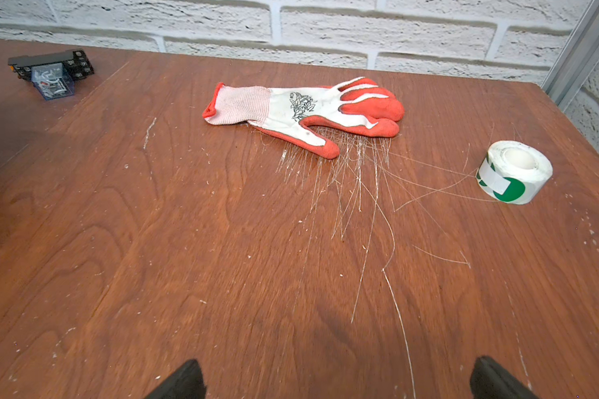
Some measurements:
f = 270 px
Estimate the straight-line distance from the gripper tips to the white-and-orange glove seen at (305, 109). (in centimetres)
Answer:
Estimated at 27.0 centimetres.
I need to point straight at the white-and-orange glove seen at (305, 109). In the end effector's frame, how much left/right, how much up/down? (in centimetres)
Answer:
Go 3.3 centimetres to the left and 5.1 centimetres up.
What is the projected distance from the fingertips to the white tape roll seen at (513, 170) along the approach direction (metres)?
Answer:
0.164 metres from the fingertips.
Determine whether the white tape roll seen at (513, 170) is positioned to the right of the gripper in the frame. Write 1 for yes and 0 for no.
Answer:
1
